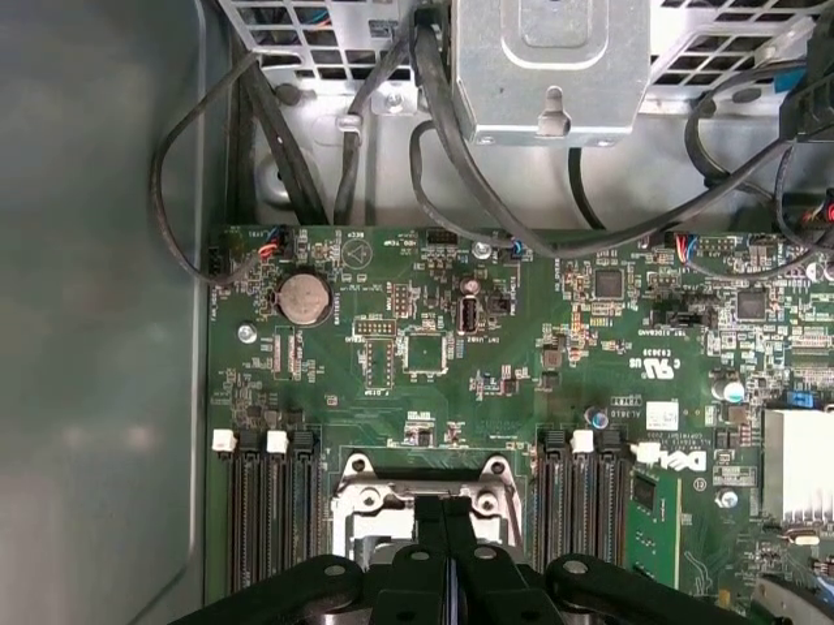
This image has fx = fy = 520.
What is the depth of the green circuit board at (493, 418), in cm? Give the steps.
Real span: about 22.4 cm
Edge pixels: (209, 411), (760, 425)
Span in the image = sqrt((760 - 209)^2 + (425 - 411)^2) = 551 px
Depth = focal length * real span / span in the image = 520 * 22.4 / 551 = 21.1 cm
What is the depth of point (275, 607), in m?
0.09
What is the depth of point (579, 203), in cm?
21.4
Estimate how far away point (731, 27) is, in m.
0.17
